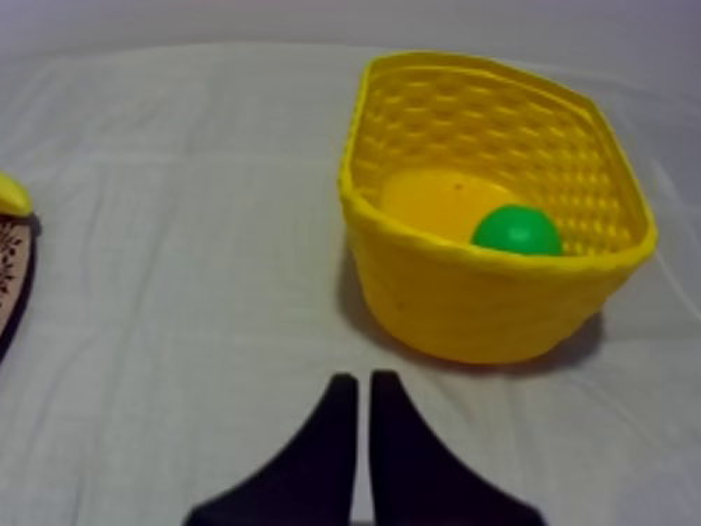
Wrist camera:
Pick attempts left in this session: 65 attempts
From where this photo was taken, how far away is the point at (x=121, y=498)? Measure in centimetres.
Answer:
23.9
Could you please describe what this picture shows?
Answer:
A dark two-fingered gripper is over a pale cloth-like surface, facing a yellow basket with a rounded green object inside, while a yellow item and a patterned, dark-rimmed object are partly visible at the left edge.
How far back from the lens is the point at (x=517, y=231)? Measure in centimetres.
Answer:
31.3
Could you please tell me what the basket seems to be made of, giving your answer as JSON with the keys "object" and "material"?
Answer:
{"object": "basket", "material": "plastic"}
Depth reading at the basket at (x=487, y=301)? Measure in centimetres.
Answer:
26.0
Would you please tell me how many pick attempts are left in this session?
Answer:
65 attempts
